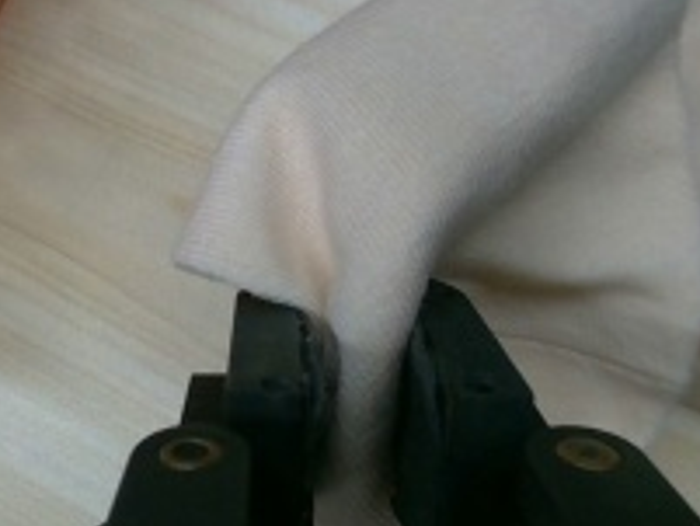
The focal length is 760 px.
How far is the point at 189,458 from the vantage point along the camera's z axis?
0.231 feet

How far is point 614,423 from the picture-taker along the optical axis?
0.469ft

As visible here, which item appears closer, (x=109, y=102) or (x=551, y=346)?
(x=551, y=346)

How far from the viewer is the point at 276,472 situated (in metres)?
0.08

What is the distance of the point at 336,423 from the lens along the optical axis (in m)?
0.09

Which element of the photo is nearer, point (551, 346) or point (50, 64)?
point (551, 346)

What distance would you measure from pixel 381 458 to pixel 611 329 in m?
0.06

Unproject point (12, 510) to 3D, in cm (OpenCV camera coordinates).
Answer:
(-7.6, 5.6, 16.2)

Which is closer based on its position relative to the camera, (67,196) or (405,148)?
(405,148)

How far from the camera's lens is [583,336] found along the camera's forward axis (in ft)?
0.45

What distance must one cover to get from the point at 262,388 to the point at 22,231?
113mm

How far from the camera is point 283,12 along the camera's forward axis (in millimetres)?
165

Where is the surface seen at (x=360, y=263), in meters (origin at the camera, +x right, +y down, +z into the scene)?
(0.001, 0.000, 0.088)

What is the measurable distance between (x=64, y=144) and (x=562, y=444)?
5.23 inches

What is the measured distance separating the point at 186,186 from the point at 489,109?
0.09 meters

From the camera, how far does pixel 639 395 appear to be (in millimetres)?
142

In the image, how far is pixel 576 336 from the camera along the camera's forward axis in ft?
0.45

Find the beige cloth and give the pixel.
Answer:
[625, 165]
